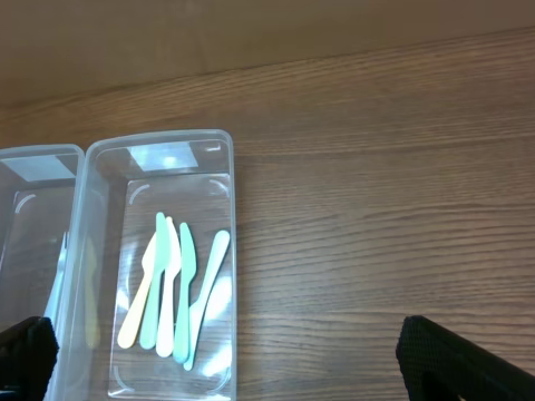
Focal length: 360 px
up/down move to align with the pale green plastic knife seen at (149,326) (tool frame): down 0.261 meters
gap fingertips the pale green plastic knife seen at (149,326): 0.388 meters
